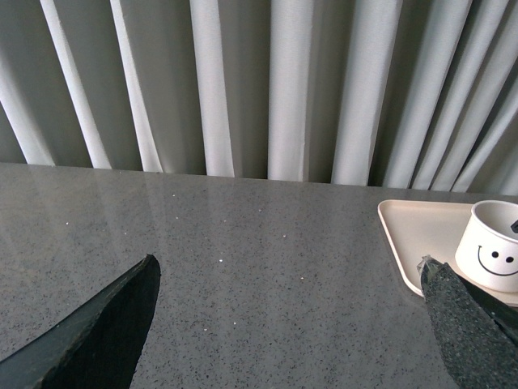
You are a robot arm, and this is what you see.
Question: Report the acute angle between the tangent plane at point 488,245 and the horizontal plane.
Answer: 86°

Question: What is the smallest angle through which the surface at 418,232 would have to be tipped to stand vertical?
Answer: 89°

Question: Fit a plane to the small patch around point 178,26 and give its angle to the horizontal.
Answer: 84°

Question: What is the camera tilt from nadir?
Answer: 60°

